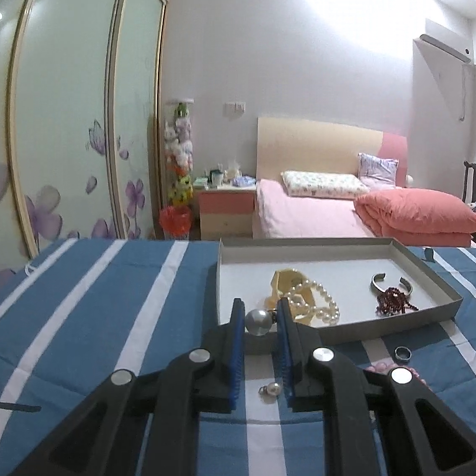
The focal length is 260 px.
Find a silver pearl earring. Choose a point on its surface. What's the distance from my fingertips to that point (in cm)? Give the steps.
Where the fingertips would meet: pixel (261, 310), depth ≈ 13.1 cm
Silver pearl earring: pixel (258, 322), depth ≈ 11.8 cm
Ahead = object depth − fingertip depth = 11.8 − 13.1 = -1.3 cm
Right of the fingertips ≈ -0.1 cm
Down from the fingertips ≈ 0.3 cm
Distance = √(ahead² + right² + down²) = √((-1.3)² + (-0.1)² + 0.3²) = 1.3 cm
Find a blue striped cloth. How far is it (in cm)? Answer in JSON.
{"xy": [94, 305], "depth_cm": 28.1}
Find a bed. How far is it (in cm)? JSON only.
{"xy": [325, 218], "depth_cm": 148.5}
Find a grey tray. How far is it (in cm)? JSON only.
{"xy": [442, 283], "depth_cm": 31.5}
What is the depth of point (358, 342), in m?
0.257
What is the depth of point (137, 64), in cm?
133.8
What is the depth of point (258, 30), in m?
1.668
